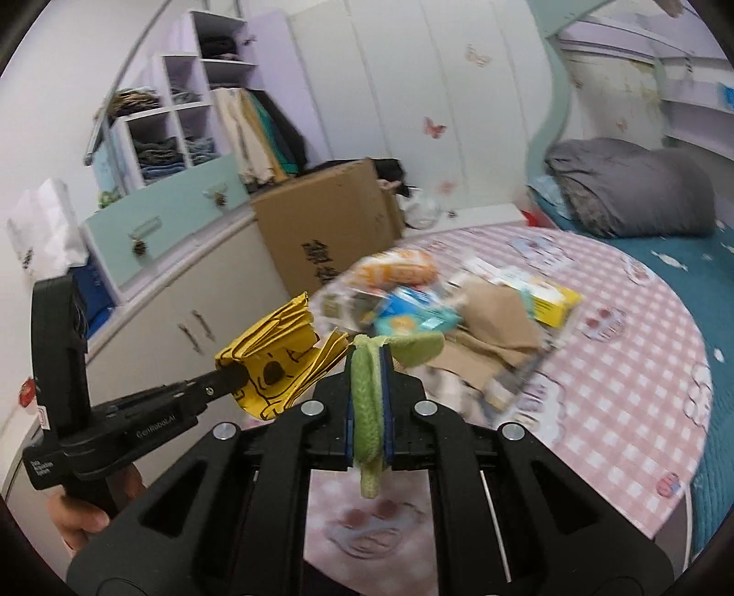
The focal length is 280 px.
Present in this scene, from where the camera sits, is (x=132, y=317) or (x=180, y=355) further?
(x=180, y=355)

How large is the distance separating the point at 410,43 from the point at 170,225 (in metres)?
1.446

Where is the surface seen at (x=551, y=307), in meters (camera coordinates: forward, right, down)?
(0.224, 0.169, 0.024)

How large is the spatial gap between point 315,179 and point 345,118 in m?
0.728

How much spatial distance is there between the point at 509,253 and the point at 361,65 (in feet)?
4.698

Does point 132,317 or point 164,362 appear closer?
point 132,317

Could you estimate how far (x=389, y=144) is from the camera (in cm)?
146.2

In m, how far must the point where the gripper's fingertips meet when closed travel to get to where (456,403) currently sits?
0.108

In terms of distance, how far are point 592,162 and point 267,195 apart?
1399 millimetres

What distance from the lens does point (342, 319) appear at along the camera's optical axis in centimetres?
30.8

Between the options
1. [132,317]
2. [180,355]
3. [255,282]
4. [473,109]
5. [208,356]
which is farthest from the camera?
[473,109]

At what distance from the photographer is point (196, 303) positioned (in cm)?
79.4

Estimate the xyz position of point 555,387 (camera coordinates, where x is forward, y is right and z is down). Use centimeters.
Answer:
(20.1, 16.7, 9.4)

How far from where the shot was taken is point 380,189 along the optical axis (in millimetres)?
1219

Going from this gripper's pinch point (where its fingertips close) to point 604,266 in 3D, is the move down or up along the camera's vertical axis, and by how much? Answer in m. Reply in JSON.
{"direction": "up", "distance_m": 0.059}

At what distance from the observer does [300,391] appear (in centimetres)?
19.3

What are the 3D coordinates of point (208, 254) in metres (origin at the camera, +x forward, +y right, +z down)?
(0.859, -0.551, -0.094)

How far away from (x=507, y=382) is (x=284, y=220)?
1.004 metres

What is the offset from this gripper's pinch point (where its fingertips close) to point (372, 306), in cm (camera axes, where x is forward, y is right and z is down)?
(19.4, 0.3, -0.9)

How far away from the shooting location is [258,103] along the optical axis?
1.127 metres

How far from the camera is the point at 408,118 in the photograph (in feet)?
4.454

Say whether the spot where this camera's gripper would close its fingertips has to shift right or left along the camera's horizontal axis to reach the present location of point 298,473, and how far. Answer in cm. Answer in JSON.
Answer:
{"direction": "left", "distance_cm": 1.7}

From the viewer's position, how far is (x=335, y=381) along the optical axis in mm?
96

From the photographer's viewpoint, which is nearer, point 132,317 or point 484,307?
point 484,307

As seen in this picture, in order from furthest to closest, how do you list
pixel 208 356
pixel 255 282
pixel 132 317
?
pixel 255 282
pixel 208 356
pixel 132 317

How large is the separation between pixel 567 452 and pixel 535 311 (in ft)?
0.440

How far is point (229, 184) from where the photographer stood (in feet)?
3.476
